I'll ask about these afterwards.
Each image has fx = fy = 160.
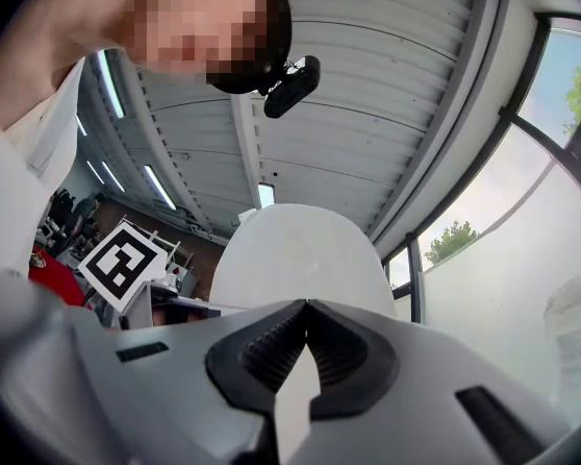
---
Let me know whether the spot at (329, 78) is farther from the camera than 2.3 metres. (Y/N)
N

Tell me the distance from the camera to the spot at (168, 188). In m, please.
3.1 metres

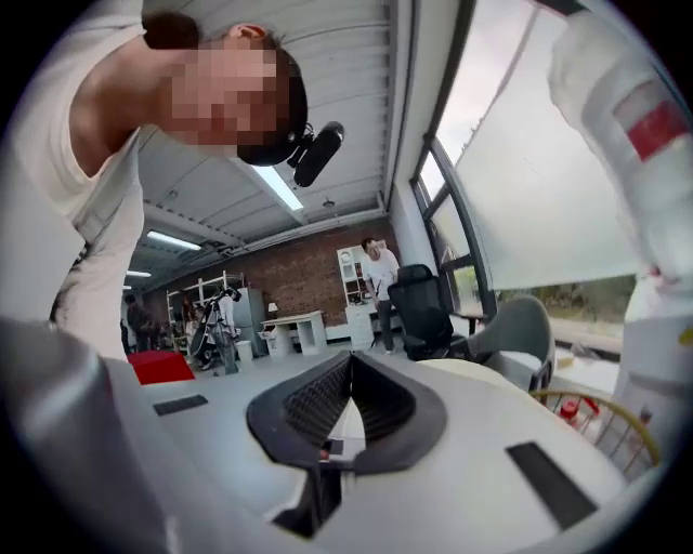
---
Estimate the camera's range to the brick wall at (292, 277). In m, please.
3.6 metres

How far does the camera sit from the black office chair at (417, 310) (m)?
1.3 metres

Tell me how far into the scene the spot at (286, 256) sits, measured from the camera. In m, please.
3.7 metres

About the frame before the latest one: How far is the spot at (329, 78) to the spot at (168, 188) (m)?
3.8 metres

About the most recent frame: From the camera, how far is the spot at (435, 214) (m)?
2.1 metres

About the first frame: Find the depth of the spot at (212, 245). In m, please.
3.9 metres

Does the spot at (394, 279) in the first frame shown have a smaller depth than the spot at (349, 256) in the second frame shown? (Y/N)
Y

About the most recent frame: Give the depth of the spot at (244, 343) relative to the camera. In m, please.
2.7 metres

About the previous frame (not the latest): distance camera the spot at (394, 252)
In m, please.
2.1 metres

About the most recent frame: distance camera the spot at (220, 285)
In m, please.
3.6 metres

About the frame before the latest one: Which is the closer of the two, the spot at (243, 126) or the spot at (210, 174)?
the spot at (243, 126)

